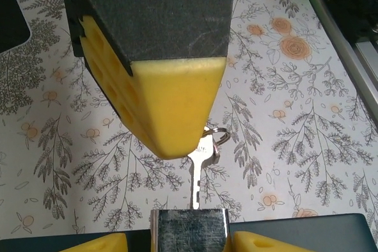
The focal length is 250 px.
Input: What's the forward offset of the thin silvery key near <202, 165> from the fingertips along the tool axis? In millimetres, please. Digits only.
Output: 25
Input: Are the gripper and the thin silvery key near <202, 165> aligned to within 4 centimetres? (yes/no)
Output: yes
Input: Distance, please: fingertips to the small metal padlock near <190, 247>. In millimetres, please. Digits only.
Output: 9
